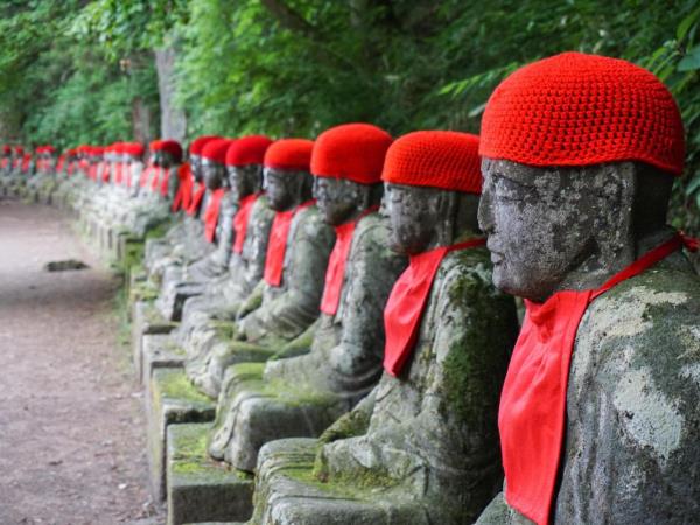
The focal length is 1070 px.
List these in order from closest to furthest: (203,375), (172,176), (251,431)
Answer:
(251,431) → (203,375) → (172,176)

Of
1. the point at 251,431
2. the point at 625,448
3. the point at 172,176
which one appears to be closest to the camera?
the point at 625,448

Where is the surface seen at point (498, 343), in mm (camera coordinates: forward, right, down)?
(3471, 481, 262)

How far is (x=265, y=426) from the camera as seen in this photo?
4.70 m

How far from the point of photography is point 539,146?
8.05 feet

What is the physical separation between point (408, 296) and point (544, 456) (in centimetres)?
138

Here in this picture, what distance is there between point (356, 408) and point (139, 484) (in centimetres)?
267

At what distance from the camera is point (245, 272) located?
765 cm

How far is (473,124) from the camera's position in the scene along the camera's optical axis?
7527mm

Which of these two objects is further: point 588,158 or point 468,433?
point 468,433

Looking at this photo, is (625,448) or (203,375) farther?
(203,375)

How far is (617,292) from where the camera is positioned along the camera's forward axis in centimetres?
235

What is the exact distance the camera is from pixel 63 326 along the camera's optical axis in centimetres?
1167

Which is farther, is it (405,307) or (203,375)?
(203,375)

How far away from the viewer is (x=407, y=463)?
356 cm

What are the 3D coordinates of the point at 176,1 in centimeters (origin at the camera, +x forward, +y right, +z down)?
(1027, -166, -249)

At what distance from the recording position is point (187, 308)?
8.19 m

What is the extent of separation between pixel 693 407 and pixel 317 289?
3867mm

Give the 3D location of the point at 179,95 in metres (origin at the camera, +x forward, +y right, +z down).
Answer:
(11.38, -1.81, -1.78)

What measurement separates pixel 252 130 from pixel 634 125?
7.75m

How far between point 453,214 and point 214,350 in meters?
2.75

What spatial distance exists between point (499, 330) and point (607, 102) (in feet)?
3.97

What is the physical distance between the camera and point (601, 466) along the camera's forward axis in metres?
2.23
